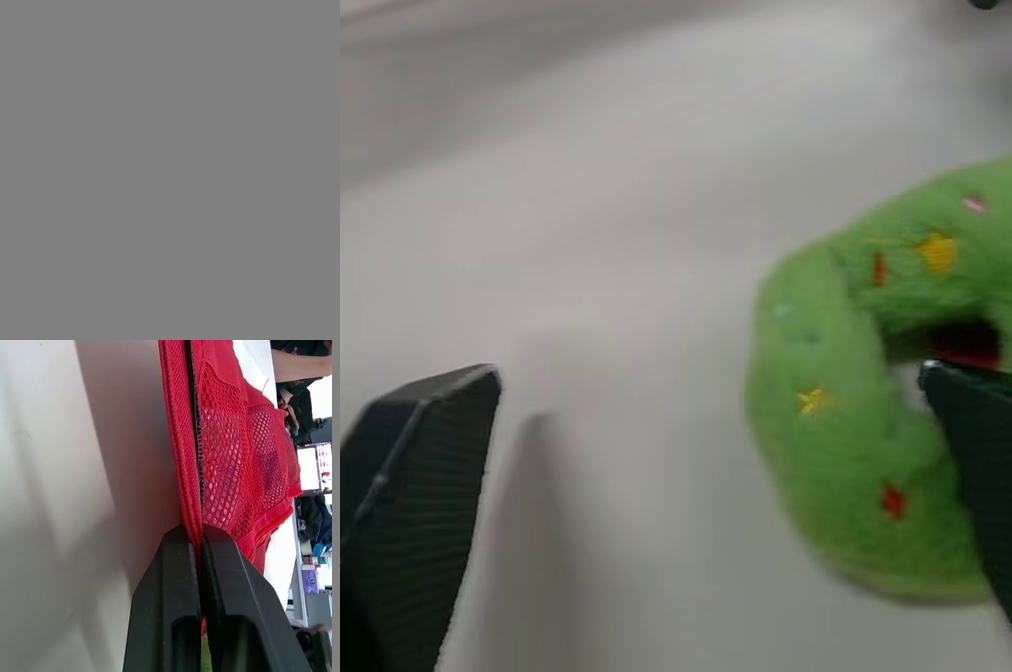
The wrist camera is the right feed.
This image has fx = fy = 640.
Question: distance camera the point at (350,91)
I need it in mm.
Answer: 165 mm

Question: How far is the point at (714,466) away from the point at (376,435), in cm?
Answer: 5.3 cm

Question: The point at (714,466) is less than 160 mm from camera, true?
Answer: yep

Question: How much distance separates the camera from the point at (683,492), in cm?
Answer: 10.1 cm

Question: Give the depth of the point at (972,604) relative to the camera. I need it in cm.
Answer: 8.7 cm

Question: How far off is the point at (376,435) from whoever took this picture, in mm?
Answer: 68 mm

